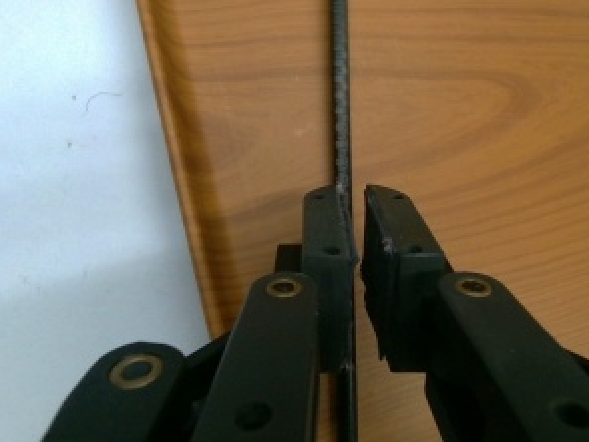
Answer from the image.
Not the pixel distance, the real one: how far is the rectangular orange-brown wooden tray at (x=548, y=134) from pixel (x=470, y=265) (centimeters)? Reply in plain English.
Answer:
Measured point to point, the rectangular orange-brown wooden tray at (x=548, y=134) and pixel (x=470, y=265) are 5.5 cm apart.
The rectangular orange-brown wooden tray at (x=548, y=134) closer than 30 cm to the lens? Write 1 for yes and 0 for no.
Answer:
1
Estimate how far from the lens the stick at (x=343, y=104) is. [centimeters] Reply in plain English.
Answer:
From the viewpoint of this photo, the stick at (x=343, y=104) is 12.1 cm away.
how far away is pixel (x=536, y=96) from the camera in this shot
[centimeters] Reply in plain English.
Answer:
From the viewpoint of this photo, pixel (x=536, y=96) is 13.9 cm away.
Any idea how far pixel (x=30, y=146) is from the stick at (x=343, y=104) (centimeters)? Reply in plain English.
Answer:
In the real scene, pixel (x=30, y=146) and the stick at (x=343, y=104) are separated by 8.1 cm, point to point.
